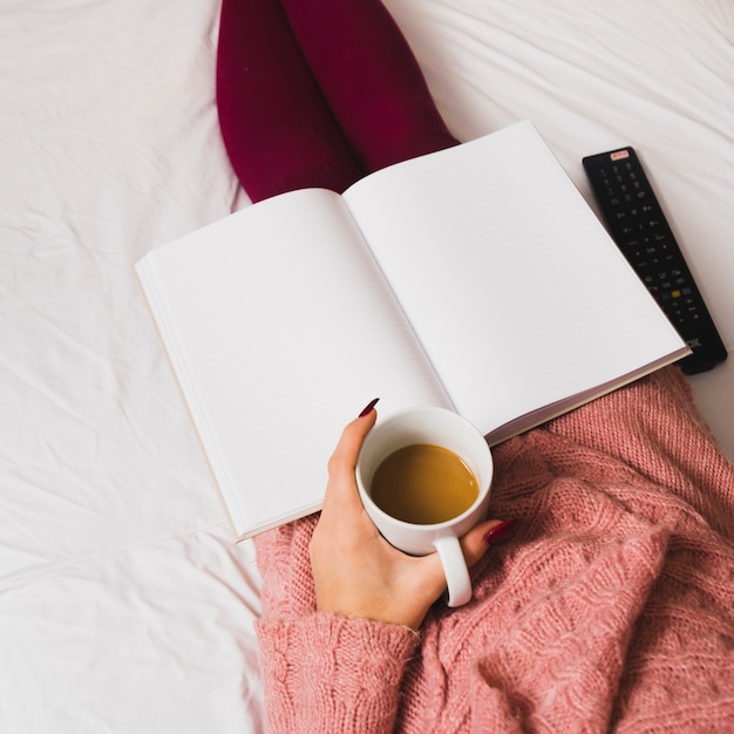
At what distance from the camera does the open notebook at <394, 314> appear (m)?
0.735 m

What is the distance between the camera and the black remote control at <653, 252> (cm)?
88.0 cm

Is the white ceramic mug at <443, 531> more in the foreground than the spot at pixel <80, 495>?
Yes

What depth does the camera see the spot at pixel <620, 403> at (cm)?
72.8 cm

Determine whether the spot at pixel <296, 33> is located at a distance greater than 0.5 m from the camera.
Yes

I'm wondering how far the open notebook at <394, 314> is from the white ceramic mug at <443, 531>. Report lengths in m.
0.195 m

